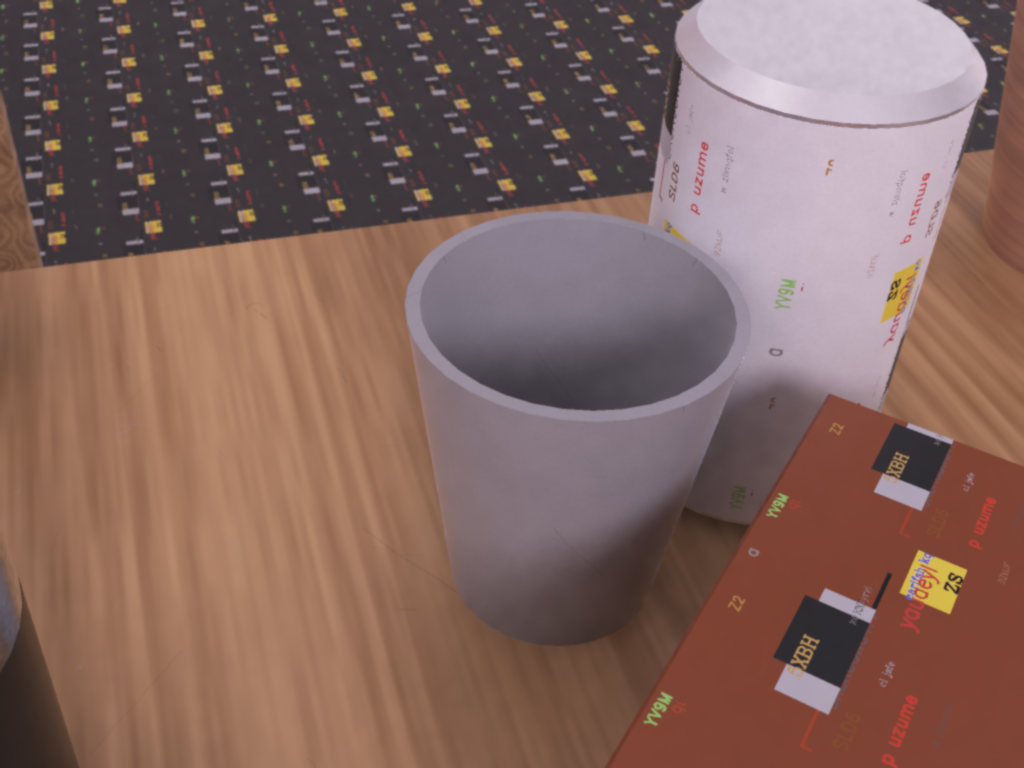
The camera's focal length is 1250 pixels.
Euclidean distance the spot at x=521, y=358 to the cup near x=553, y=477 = 6.2 cm
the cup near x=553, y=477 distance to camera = 24.3 cm
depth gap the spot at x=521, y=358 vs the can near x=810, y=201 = 4.4 cm
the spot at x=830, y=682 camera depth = 20.3 cm
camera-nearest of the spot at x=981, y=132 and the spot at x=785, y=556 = the spot at x=785, y=556
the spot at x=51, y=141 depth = 222.2 cm
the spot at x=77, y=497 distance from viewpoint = 31.9 cm
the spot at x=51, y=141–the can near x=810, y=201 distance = 219.1 cm
